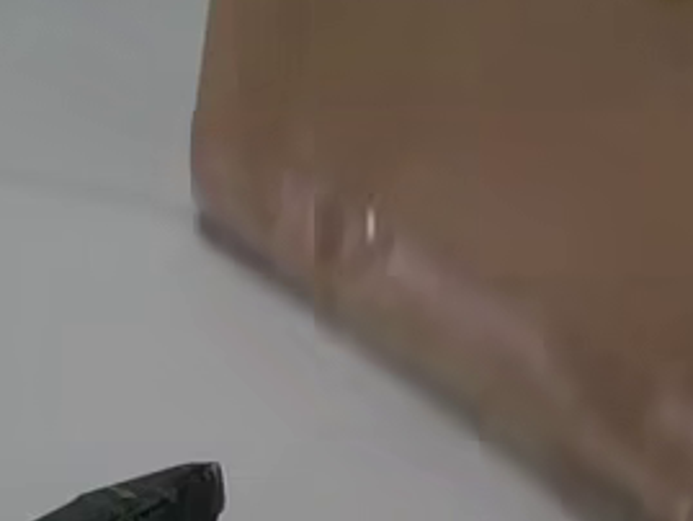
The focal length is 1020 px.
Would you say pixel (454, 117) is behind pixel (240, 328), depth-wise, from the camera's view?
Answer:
no
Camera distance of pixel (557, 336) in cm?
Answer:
approximately 22.3 cm
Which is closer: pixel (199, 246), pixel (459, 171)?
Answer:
pixel (459, 171)
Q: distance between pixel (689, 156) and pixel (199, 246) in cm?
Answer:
approximately 15.8 cm
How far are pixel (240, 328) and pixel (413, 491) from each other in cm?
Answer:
approximately 7.5 cm
